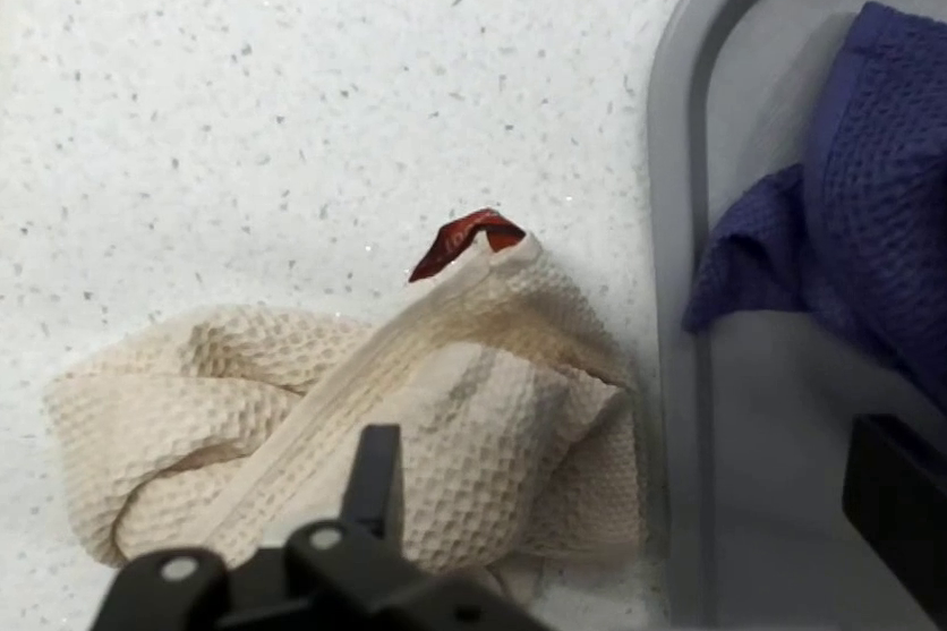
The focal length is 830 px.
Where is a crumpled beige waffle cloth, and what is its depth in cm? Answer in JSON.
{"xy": [462, 446], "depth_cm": 21.2}
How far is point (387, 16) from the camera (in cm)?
24.5
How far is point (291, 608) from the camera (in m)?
0.106
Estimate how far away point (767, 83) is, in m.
0.251
